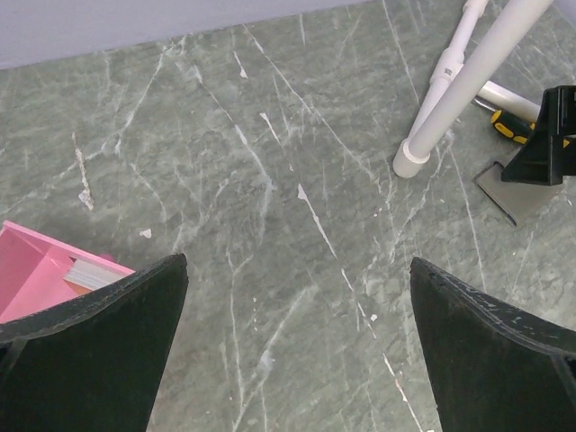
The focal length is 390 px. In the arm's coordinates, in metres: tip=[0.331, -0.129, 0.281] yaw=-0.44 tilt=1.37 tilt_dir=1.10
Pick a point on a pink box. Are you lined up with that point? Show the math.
Pink box: at (13, 283)
Spot straight below the gripper: (265, 358)
Error right in the image ≈ -0.237 m
Error up in the image ≈ 0.053 m
Image right, in the arm's axes = (cos(yaw), sin(yaw)) = (cos(-0.44), sin(-0.44)) = (0.905, -0.426)
Image up, in the arm's axes = (-sin(yaw), cos(yaw)) = (0.426, 0.905)
Move = error right · image right + error up · image up = -0.237 · (0.905, -0.426) + 0.053 · (0.426, 0.905) = (-0.192, 0.149) m
New position = tip + move = (0.331, -0.129) + (-0.192, 0.149) = (0.139, 0.020) m
Distance to move = √((-0.192)² + 0.149²) = 0.243 m
Lined up (within 0.02 m)? 0.243 ≥ 0.02, so no
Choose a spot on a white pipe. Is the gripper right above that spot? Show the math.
White pipe: at (447, 112)
Spot straight below the gripper: (265, 358)
Error right in the image ≈ 0.156 m
Error up in the image ≈ 0.216 m
Image right, in the arm's axes = (cos(yaw), sin(yaw)) = (cos(-0.44), sin(-0.44)) = (0.905, -0.426)
Image up, in the arm's axes = (-sin(yaw), cos(yaw)) = (0.426, 0.905)
Move = error right · image right + error up · image up = 0.156 · (0.905, -0.426) + 0.216 · (0.426, 0.905) = (0.233, 0.129) m
New position = tip + move = (0.331, -0.129) + (0.233, 0.129) = (0.564, 0.000) m
Distance to move = √(0.233² + 0.129²) = 0.266 m
Lined up (within 0.02 m)? 0.266 ≥ 0.02, so no
